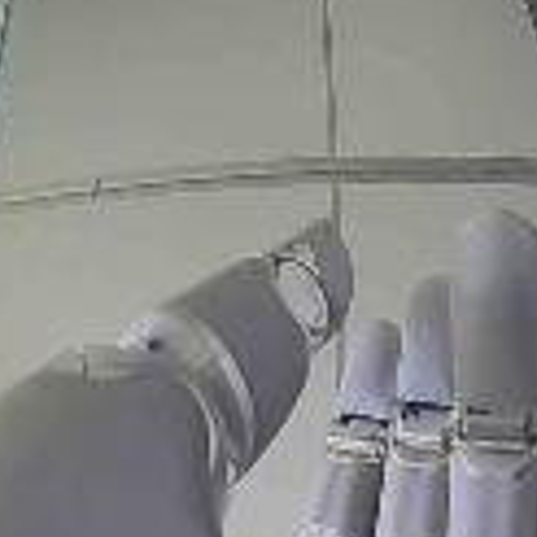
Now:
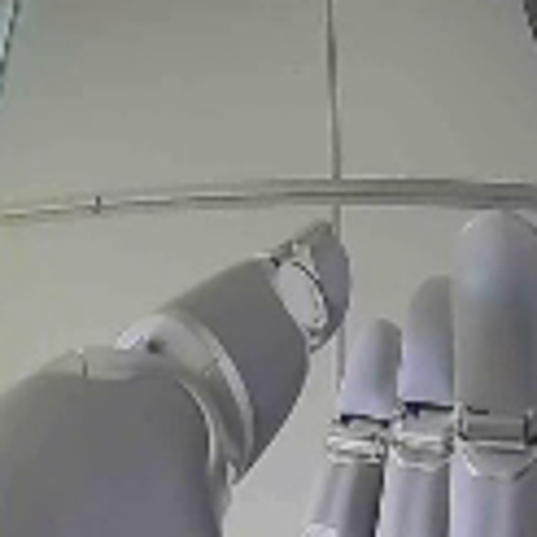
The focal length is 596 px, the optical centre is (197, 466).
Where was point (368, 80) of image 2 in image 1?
[364, 59]
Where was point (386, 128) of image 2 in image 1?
[382, 106]
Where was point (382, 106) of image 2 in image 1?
[377, 85]
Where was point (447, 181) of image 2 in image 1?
[443, 156]
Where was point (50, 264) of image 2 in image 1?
[50, 249]
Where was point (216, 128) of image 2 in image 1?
[213, 110]
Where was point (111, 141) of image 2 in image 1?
[108, 126]
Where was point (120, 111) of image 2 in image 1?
[116, 96]
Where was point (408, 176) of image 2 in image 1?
[404, 153]
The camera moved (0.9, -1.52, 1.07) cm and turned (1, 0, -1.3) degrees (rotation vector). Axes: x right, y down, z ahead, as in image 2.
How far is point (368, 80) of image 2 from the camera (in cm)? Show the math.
Match in image 1: (364, 59)
Lens distortion: too large to triangulate
Estimated depth ≈ 142.0 cm
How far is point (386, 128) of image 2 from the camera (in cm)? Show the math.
Match in image 1: (382, 106)
Lens distortion: too large to triangulate
Estimated depth ≈ 138.0 cm
